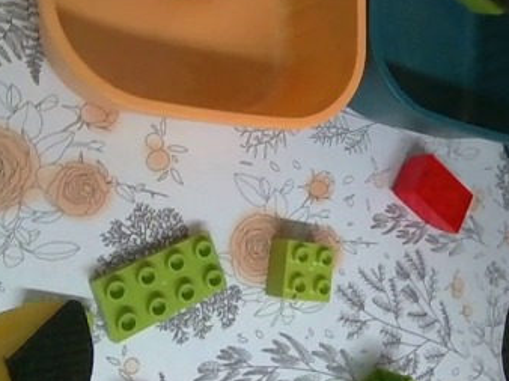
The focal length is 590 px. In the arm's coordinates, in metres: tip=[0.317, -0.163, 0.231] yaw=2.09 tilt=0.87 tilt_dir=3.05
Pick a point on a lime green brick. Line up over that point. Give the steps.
Lime green brick: at (157, 286)
Where the gripper would land: (34, 274)
Offset right in the image ≈ 0.057 m
Offset up in the image ≈ -0.007 m
Image right, in the arm's axes = (cos(yaw), sin(yaw)) = (cos(2.09), sin(2.09)) = (-0.496, 0.868)
Image up, in the arm's axes = (-sin(yaw), cos(yaw)) = (-0.868, -0.496)
Move = offset right × image right + offset up × image up = 0.057 × (-0.496, 0.868) + (-0.007) × (-0.868, -0.496) = (-0.022, 0.053) m
New position = tip + move = (0.317, -0.163) + (-0.022, 0.053) = (0.295, -0.110) m
Distance to move = √((-0.022)² + 0.053²) = 0.057 m
Lined up before the move (within 0.02 m)? 0.057 ≥ 0.02, so no
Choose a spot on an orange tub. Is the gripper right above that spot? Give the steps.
Orange tub: at (268, 50)
Where the gripper would land: (34, 274)
Offset right in the image ≈ 0.122 m
Offset up in the image ≈ 0.126 m
Image right, in the arm's axes = (cos(yaw), sin(yaw)) = (cos(2.09), sin(2.09)) = (-0.496, 0.868)
Image up, in the arm's axes = (-sin(yaw), cos(yaw)) = (-0.868, -0.496)
Move = offset right × image right + offset up × image up = 0.122 × (-0.496, 0.868) + 0.126 × (-0.868, -0.496) = (-0.170, 0.043) m
New position = tip + move = (0.317, -0.163) + (-0.170, 0.043) = (0.147, -0.120) m
Distance to move = √((-0.170)² + 0.043²) = 0.175 m
Lined up (within 0.02 m)? 0.175 ≥ 0.02, so no
